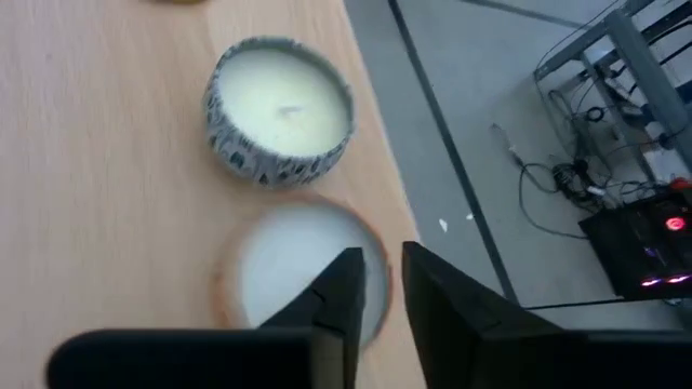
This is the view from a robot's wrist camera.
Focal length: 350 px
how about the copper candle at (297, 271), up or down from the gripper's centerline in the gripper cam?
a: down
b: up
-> a
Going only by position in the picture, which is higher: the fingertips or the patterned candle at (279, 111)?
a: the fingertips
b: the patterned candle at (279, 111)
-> b
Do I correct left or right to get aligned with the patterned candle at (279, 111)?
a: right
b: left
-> b
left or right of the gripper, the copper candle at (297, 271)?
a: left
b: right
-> a
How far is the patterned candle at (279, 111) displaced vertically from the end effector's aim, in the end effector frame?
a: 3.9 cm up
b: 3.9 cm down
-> a
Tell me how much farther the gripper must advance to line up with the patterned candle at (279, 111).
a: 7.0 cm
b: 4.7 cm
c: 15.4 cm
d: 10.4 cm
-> b
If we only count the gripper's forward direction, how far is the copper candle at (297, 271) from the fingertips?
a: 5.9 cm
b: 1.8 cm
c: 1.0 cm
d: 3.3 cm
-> d
